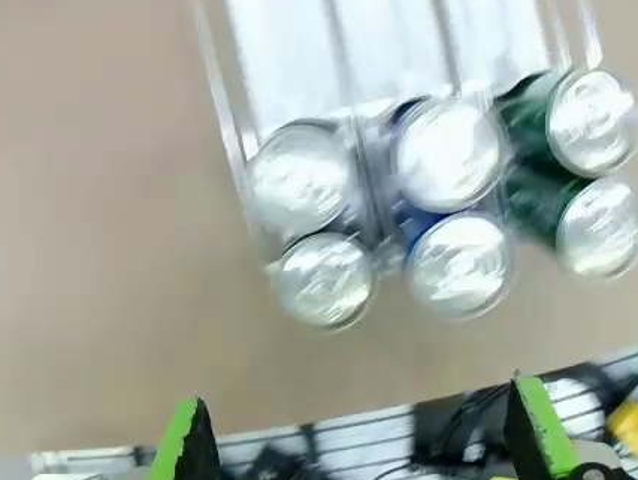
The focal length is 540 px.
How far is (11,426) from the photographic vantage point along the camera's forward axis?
17.94 inches

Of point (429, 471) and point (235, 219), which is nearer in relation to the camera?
point (235, 219)

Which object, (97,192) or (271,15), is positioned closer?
(271,15)

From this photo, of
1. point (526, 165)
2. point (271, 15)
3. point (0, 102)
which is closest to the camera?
point (526, 165)

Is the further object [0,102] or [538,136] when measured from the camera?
[0,102]

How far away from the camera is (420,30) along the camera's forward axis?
355mm

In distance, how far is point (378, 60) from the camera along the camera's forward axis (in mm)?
361

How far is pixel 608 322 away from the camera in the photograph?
403 millimetres

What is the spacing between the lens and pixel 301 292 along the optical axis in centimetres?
27.9

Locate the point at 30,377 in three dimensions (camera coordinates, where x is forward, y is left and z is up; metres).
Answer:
(0.442, 0.267, -0.126)

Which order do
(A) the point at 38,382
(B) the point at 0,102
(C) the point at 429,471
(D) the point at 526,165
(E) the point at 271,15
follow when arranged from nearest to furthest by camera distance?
(D) the point at 526,165, (E) the point at 271,15, (B) the point at 0,102, (A) the point at 38,382, (C) the point at 429,471

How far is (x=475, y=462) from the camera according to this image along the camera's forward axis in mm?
564

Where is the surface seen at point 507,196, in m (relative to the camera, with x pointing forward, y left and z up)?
(0.349, -0.126, 0.029)

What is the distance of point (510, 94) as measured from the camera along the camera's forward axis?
31.4cm

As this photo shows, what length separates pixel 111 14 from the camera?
370 mm

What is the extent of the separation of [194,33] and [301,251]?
0.661 feet

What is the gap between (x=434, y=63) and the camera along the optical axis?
0.360 metres

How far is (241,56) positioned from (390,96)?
109 millimetres

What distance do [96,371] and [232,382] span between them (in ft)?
0.404

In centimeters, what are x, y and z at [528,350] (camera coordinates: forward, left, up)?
(41.2, -17.0, -8.9)

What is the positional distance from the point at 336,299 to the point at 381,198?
4.87 inches

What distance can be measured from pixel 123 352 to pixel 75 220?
0.383 feet

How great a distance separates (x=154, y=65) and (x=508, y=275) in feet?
0.946
